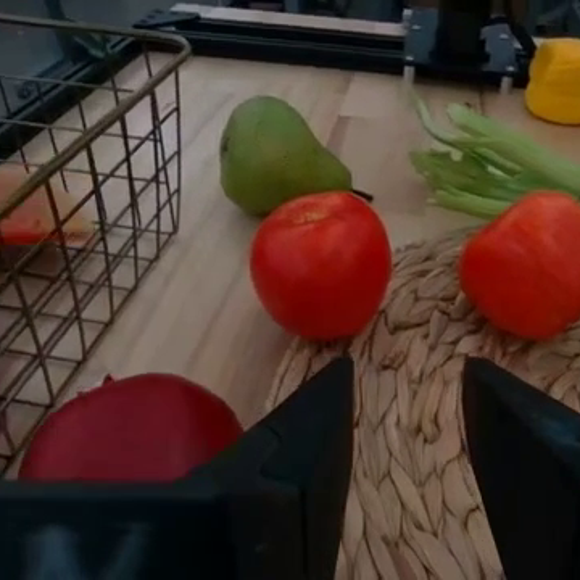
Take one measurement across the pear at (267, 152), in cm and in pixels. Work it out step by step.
Actual size ≈ 6.7 cm
Endpoints: (221, 167), (317, 138)
Apparent size = sqrt((317 - 221)^2 + (167 - 138)^2) = 100 px
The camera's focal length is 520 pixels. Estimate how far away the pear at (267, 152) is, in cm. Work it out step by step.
Depth = focal length * actual size / apparent size = 520 * 6.7 / 100 = 34.8 cm
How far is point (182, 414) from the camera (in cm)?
17.2
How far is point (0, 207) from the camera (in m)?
0.166
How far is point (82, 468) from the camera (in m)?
0.152
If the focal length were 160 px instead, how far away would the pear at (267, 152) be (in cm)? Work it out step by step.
Depth = focal length * actual size / apparent size = 160 * 6.7 / 100 = 10.7 cm
